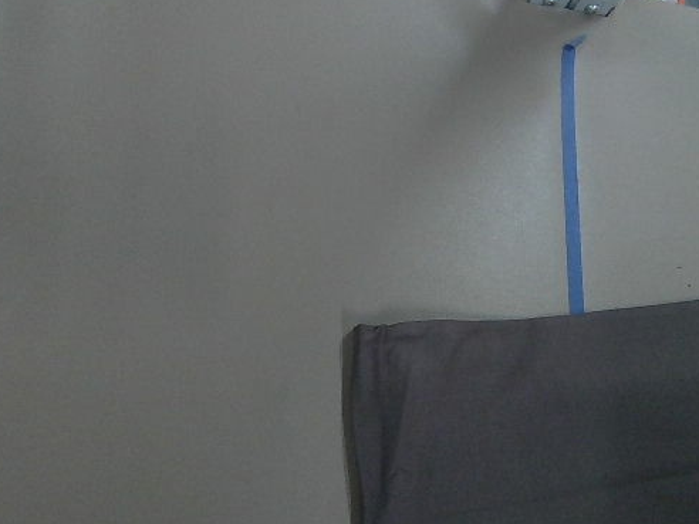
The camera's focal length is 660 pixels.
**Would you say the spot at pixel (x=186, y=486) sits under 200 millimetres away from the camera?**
no

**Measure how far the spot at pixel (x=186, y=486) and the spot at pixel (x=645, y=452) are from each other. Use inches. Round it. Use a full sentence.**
The straight-line distance between the spot at pixel (x=186, y=486) and the spot at pixel (x=645, y=452) is 10 inches.

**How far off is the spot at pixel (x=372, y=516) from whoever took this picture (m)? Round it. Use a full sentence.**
The spot at pixel (x=372, y=516) has a depth from the camera of 0.35 metres.

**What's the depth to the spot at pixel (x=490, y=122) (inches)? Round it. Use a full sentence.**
The distance from the camera to the spot at pixel (x=490, y=122) is 17 inches.

